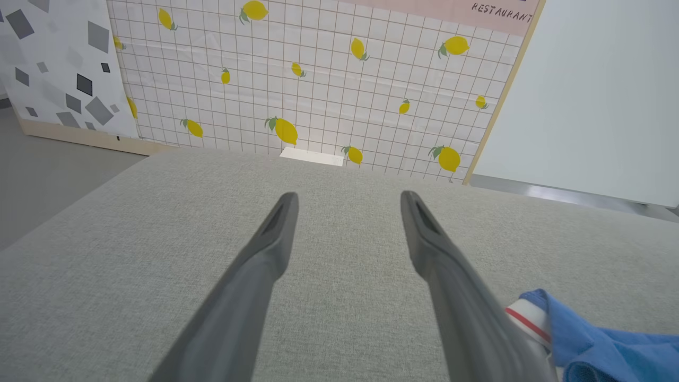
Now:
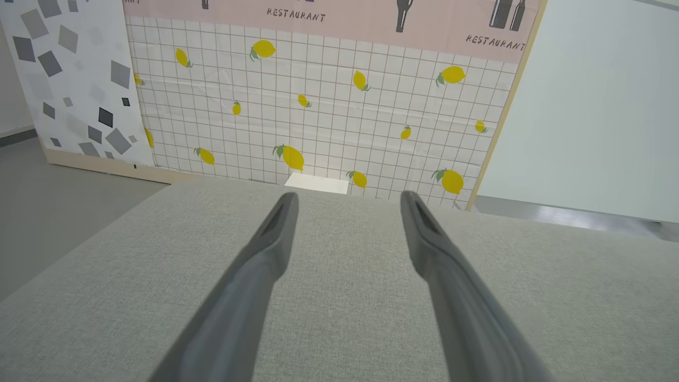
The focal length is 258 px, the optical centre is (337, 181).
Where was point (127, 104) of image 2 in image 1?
[107, 70]
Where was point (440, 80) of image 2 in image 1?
[442, 51]
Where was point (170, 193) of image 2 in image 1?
[155, 162]
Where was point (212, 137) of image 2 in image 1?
[200, 107]
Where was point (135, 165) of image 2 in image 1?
[117, 137]
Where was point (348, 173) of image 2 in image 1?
[343, 148]
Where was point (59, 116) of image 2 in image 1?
[33, 84]
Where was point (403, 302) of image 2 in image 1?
[412, 275]
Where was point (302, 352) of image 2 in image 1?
[306, 328]
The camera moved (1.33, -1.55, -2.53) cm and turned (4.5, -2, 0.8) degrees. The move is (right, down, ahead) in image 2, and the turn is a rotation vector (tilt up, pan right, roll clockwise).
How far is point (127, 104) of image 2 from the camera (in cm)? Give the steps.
Match in image 1: (107, 70)
Lens distortion: too large to triangulate
Depth by eye: about 92.5 cm
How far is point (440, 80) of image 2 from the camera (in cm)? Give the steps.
Match in image 1: (442, 51)
Lens distortion: small
With the camera's turn undone = (442, 51) rotated by (-4.5, 2, -0.8) degrees = (447, 72)
Shift in y = 72 - 80 = -8 px, too small to triangulate
Depth by eye: about 79.7 cm
